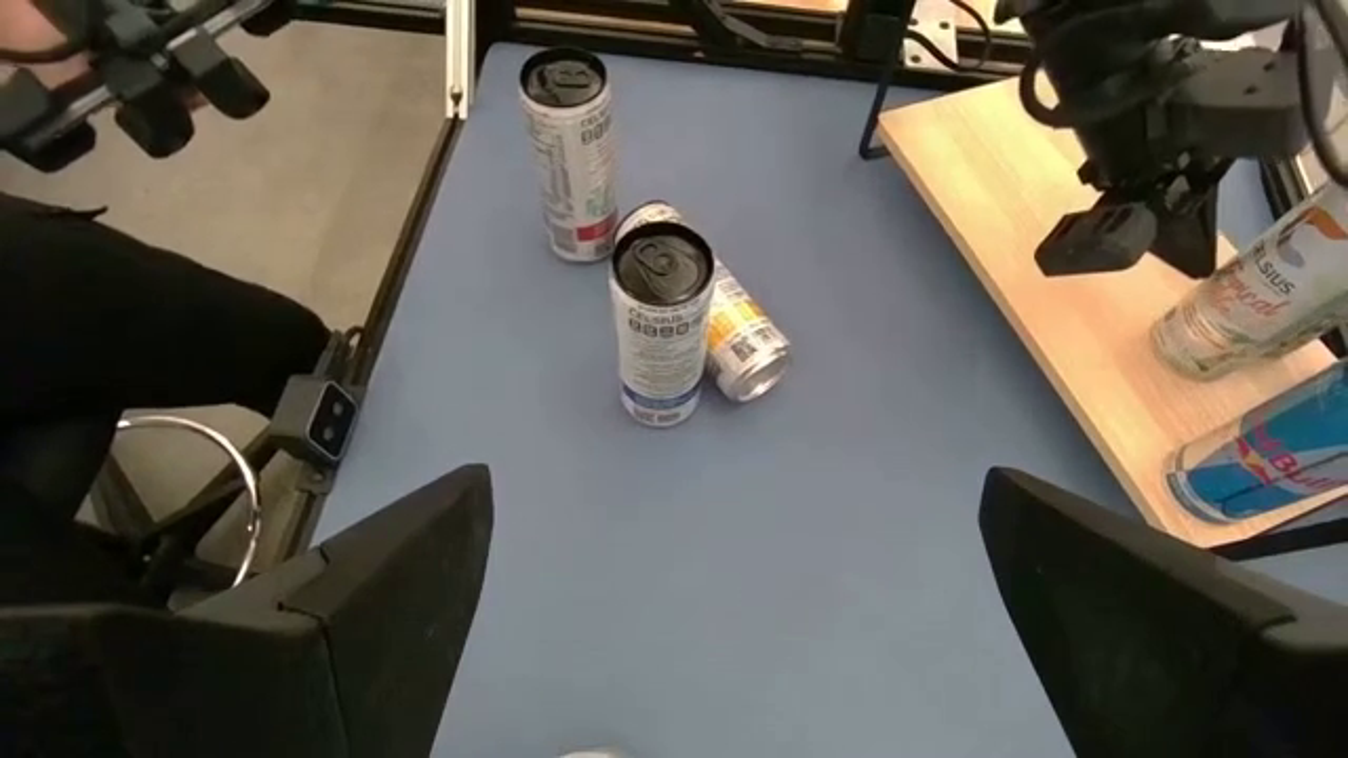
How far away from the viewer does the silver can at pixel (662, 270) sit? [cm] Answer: 35.2 cm
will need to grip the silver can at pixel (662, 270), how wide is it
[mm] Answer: 51 mm
